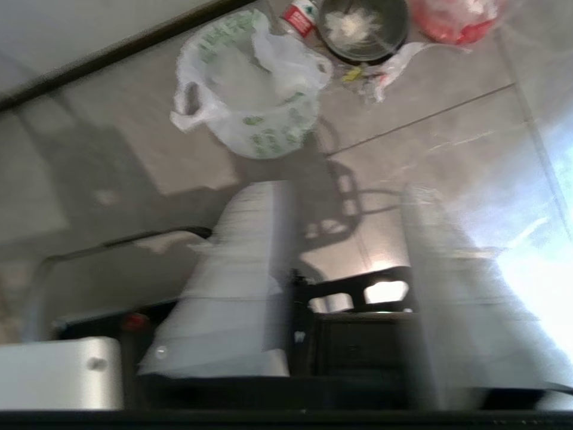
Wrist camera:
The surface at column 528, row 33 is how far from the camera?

I'd estimate 74.4 centimeters.

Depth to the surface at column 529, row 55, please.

Looks like 74.5 centimeters.

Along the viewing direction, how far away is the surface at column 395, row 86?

I'd say 78.3 centimeters.

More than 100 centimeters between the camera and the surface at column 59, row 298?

No

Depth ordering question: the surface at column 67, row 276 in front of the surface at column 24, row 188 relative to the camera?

Yes

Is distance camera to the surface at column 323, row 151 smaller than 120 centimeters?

Yes

